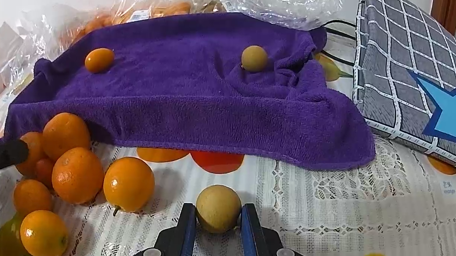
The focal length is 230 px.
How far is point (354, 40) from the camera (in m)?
0.274
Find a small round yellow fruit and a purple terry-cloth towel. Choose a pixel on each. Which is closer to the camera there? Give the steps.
Small round yellow fruit: pixel (219, 203), depth ≈ 11.5 cm
Purple terry-cloth towel: pixel (175, 87), depth ≈ 21.4 cm
Compare the depths: 11.5 < 21.4
Answer: small round yellow fruit
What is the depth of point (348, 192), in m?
0.132
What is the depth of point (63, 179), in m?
0.127
